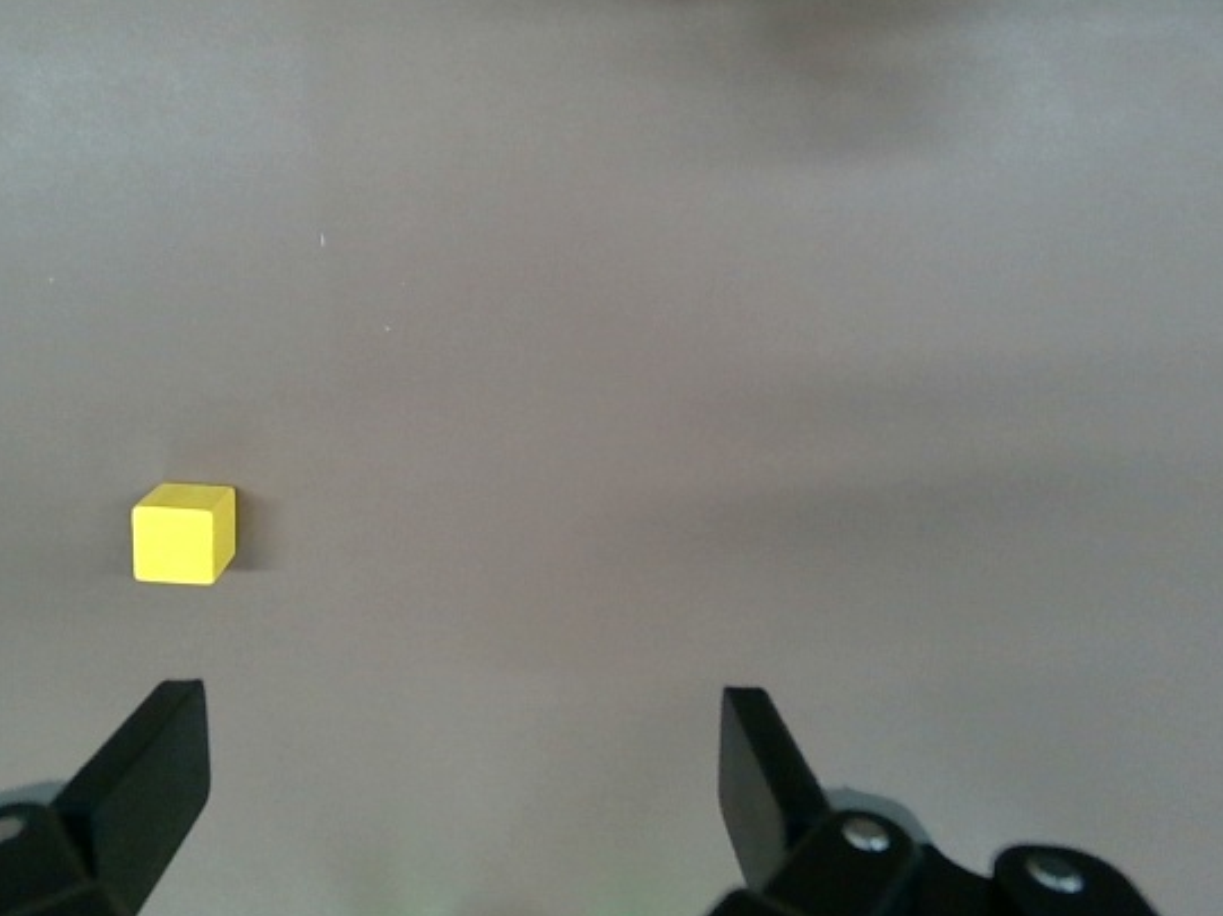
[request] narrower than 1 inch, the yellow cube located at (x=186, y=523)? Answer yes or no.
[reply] No
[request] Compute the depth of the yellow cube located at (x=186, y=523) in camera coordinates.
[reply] 20.9 inches
